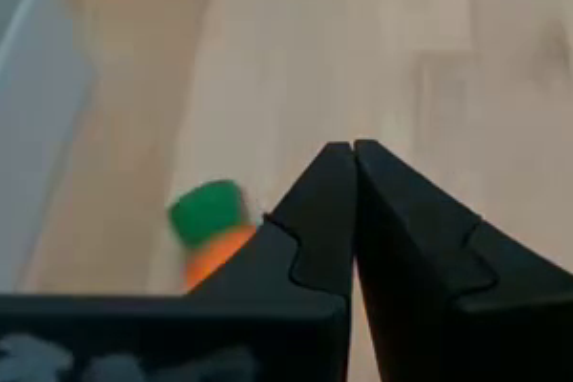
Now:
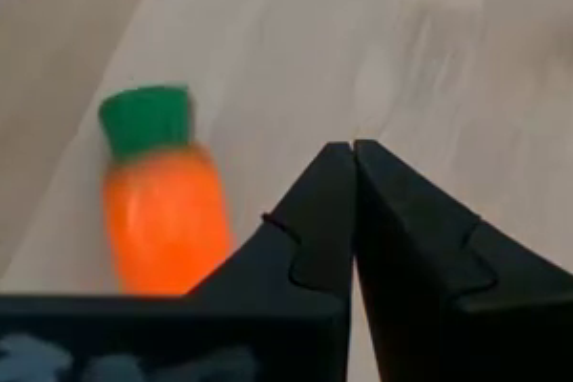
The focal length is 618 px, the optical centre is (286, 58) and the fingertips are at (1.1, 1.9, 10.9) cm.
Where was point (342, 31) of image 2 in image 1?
[355, 97]
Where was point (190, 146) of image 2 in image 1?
[249, 223]
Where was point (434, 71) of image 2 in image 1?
[443, 108]
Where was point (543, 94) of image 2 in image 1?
[547, 99]
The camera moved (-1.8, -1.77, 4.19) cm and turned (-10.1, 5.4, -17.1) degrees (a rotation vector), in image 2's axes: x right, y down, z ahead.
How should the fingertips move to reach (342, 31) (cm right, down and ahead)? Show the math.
Match in image 1: (355, 97)
Lens distortion: small
With the camera's turn undone = (355, 97) rotated by (10.1, -5.4, 17.1) degrees = (299, -1)
Shift in x = 299 - 342 = -43 px
Pixels from centre = 299 - 286 = 13 px
Depth = (focal length * move right - pixels from centre * move ahead) / shift = (618 * (-1.8) - 13 * 4.19) / (-43) = (-1112.4 - 54.47) / (-43) = -1166.87 / (-43) = 27.1 cm
Right of the camera = (x - centre x) * depth / focal length = (342 - 286) * 27.1 / 618 = 2.5 cm
Down from the camera = (y - centre y) * depth / focal length = (31 - 58) * 27.1 / 618 = -1.2 cm
Offset = (right, down, depth) - fingertips = (2.5, -1.2, 27.1) - (1.1, 1.9, 10.9) = (1.4, -3.1, 16.2) cm
Between the fingers? no
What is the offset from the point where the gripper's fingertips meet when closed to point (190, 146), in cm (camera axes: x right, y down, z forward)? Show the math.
Match in image 1: (249, 223)
Lens distortion: small
With the camera's turn undone = (249, 223) rotated by (10.1, -5.4, 17.1) degrees = (162, 87)
Shift in y = 87 - 146 = -59 px
Pixels from centre = 87 - 58 = 29 px
Depth = (focal length * move down - pixels from centre * move ahead) / shift = (618 * (-1.77) - 29 * 4.19) / (-59) = (-1093.86 - 121.51) / (-59) = -1215.37 / (-59) = 20.6 cm
Right of the camera = (x - centre x) * depth / focal length = (190 - 286) * 20.6 / 618 = -3.2 cm
Down from the camera = (y - centre y) * depth / focal length = (146 - 58) * 20.6 / 618 = 2.9 cm
Offset = (right, down, depth) - fingertips = (-3.2, 2.9, 20.6) - (1.1, 1.9, 10.9) = (-4.3, 1.0, 9.7) cm
Between the fingers? no
